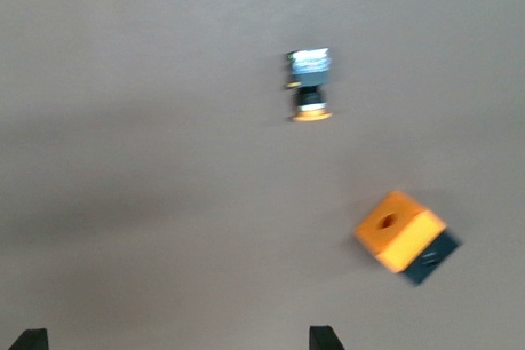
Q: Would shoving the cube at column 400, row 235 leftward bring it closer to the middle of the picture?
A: Yes.
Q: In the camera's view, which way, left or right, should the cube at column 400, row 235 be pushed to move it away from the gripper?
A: Right.
